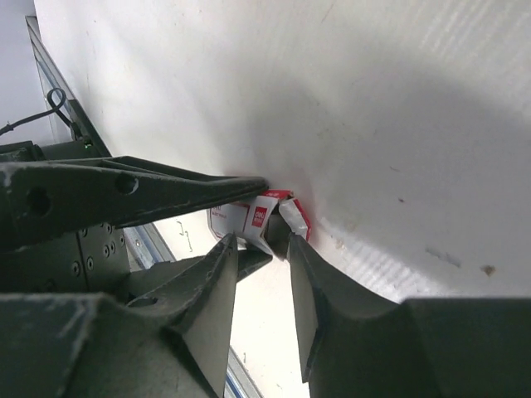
- the box at pixel x=262, y=220 from gripper fingertips: 14 millimetres
